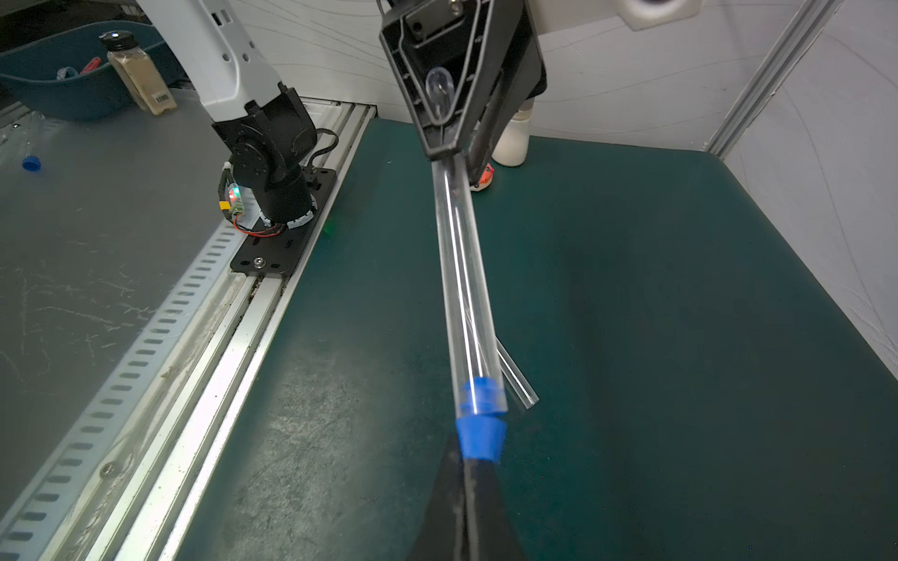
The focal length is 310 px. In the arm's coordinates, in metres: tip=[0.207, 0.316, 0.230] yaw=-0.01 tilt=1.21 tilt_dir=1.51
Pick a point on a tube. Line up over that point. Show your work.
Tube: pixel (478, 390)
Where the gripper would land: (424, 533)
Gap right in the image: about 0.005 m
Gap up in the image: about 0.017 m
Image right, in the arm's axes = (cos(yaw), sin(yaw)) = (cos(-0.01), sin(-0.01)) = (1.000, -0.010)
Image up, in the arm's axes = (-sin(yaw), cos(yaw)) = (0.010, 1.000)
Move = gap right * image right + gap up * image up = 0.005 * (1.000, -0.010) + 0.017 * (0.010, 1.000) = (0.005, 0.017) m
Target = tip + move = (0.207, 0.316) + (0.005, 0.017) = (0.212, 0.333) m
Length of the move = sqrt(0.005^2 + 0.017^2) = 0.018 m
Already lined up (within 0.02 m)? 0.018 < 0.02, so yes
